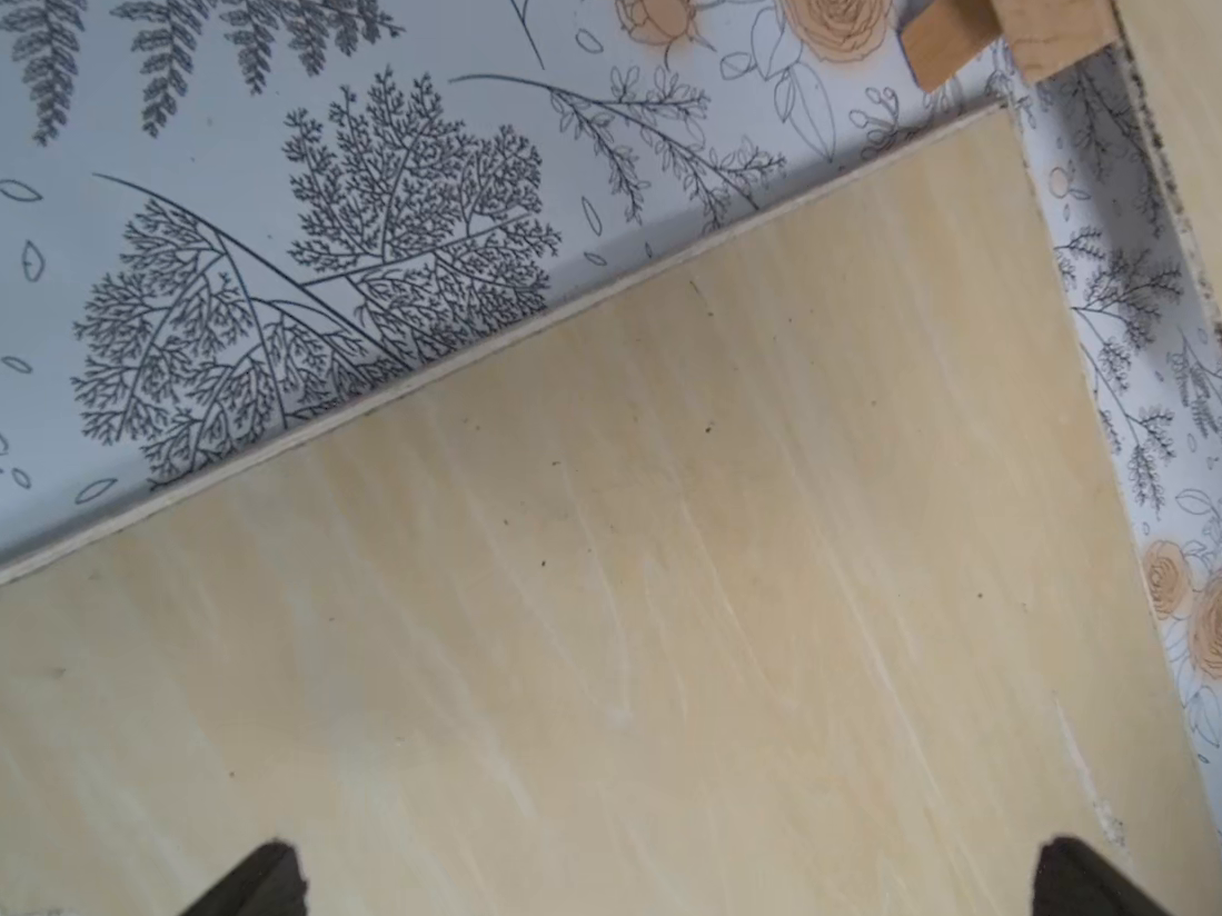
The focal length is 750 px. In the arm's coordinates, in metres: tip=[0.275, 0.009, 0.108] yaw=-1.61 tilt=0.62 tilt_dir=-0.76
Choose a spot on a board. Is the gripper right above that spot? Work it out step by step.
Board: at (667, 663)
Spot straight below the gripper: (498, 668)
Error right in the image ≈ 0.043 m
Error up in the image ≈ -0.003 m
Image right, in the arm's axes = (cos(yaw), sin(yaw)) = (cos(-1.61), sin(-1.61)) = (-0.039, -0.999)
Image up, in the arm's axes = (-sin(yaw), cos(yaw)) = (0.999, -0.039)
Move = error right · image right + error up · image up = 0.043 · (-0.039, -0.999) + (-0.003) · (0.999, -0.039) = (-0.005, -0.043) m
Target = tip + move = (0.275, 0.009) + (-0.005, -0.043) = (0.270, -0.034) m
Distance to move = √((-0.005)² + (-0.043)²) = 0.043 m
Lined up (within 0.02 m)? 0.043 ≥ 0.02, so no
